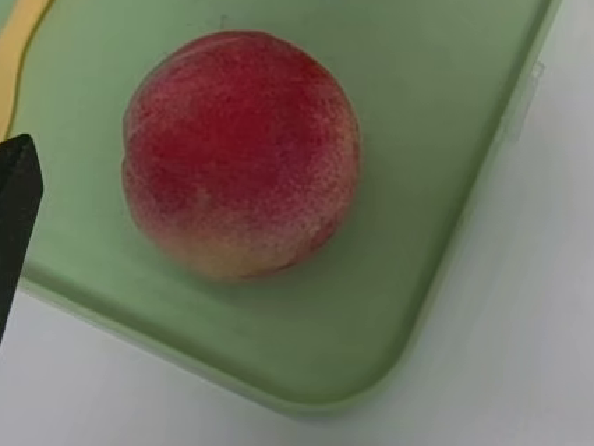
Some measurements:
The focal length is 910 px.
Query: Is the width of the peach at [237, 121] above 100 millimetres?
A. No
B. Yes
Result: A.
